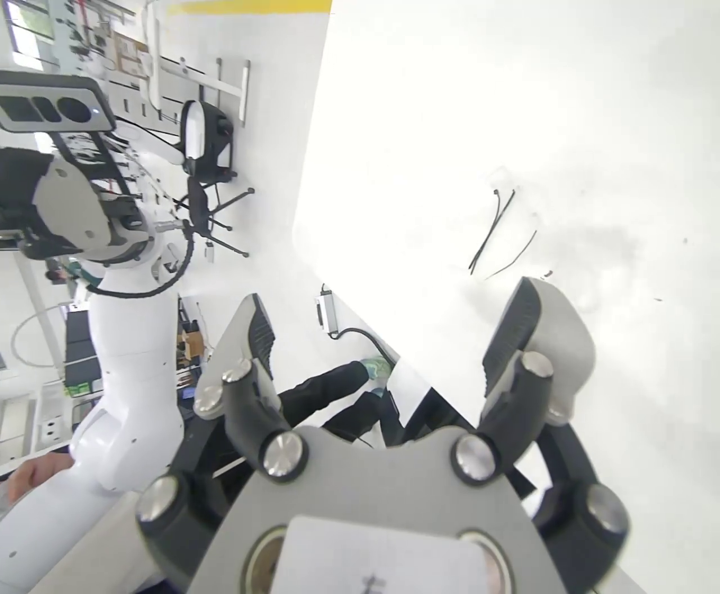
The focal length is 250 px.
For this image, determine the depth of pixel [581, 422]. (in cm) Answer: 23.6 cm
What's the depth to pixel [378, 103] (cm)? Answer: 35.8 cm
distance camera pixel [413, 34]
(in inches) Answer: 12.3 in
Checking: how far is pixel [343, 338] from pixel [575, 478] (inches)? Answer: 63.2 in
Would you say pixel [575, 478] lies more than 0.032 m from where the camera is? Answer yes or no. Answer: yes
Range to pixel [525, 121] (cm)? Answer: 24.1 cm
